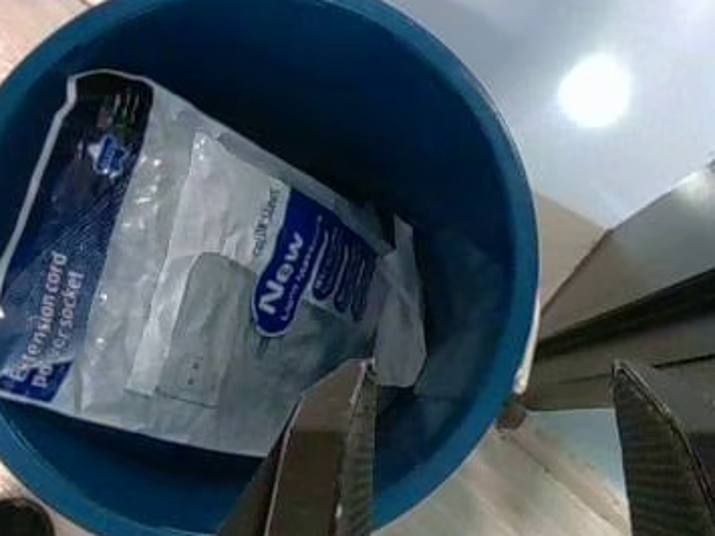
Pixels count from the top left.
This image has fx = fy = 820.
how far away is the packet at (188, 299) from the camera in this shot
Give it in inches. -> 19 inches
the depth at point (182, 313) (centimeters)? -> 47 centimeters
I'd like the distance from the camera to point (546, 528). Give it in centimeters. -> 67 centimeters
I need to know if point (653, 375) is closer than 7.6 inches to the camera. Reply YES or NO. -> YES
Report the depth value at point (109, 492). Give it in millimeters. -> 424 millimeters
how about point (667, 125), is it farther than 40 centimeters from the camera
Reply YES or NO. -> YES
